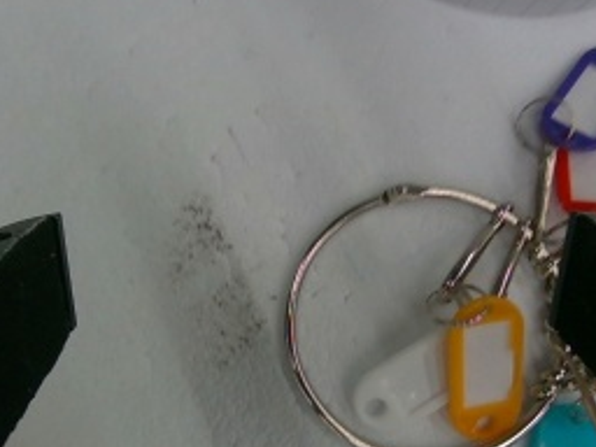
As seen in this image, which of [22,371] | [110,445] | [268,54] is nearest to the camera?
[22,371]

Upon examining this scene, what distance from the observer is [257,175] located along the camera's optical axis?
0.17 meters

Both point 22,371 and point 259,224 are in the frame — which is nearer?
point 22,371

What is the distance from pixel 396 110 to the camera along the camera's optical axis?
0.568 feet

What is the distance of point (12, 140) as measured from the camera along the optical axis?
0.513 ft

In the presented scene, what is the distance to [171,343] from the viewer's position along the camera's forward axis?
15.6cm

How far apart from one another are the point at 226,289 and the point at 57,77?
0.295 ft

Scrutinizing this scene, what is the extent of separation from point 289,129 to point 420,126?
1.73 inches

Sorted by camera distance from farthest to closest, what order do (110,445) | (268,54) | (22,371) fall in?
(268,54) → (110,445) → (22,371)

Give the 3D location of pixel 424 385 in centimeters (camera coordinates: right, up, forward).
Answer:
(3.7, -4.8, 15.4)

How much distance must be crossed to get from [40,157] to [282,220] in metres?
0.08

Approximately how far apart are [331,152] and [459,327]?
0.218ft

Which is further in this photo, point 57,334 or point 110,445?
point 110,445

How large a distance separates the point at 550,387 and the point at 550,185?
63 millimetres

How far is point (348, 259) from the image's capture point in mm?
165

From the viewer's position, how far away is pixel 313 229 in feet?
0.54

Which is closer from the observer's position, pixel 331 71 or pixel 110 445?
pixel 110 445

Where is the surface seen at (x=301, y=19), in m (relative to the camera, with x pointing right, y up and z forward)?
(0.001, 0.070, 0.173)

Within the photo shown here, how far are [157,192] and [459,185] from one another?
0.10 metres

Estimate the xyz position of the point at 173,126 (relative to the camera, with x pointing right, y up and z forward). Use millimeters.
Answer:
(-41, 32, 163)

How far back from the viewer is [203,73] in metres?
0.17

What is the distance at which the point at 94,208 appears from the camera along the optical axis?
15.7 cm

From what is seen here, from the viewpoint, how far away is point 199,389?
6.08 inches
